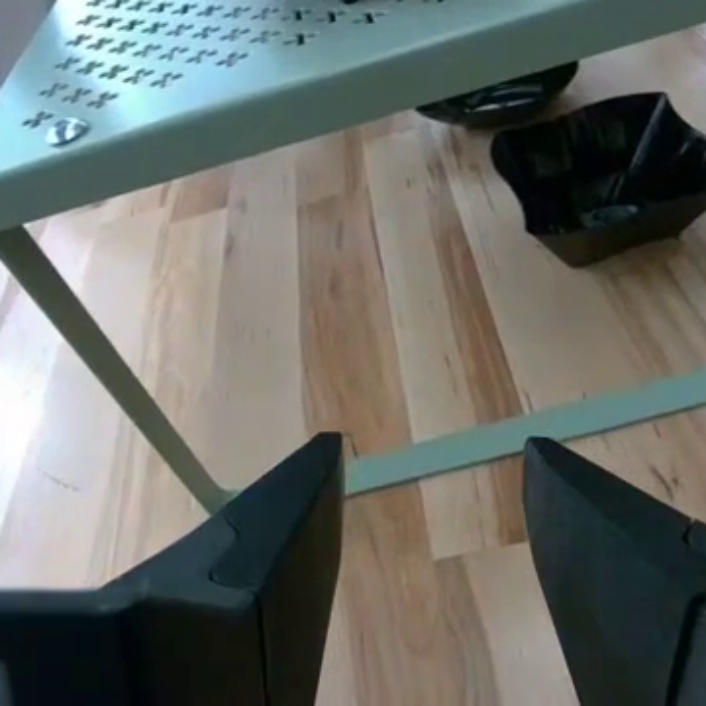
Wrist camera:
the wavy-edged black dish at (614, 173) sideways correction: 10.2 centimetres to the right
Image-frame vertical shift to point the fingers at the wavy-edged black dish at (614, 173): up
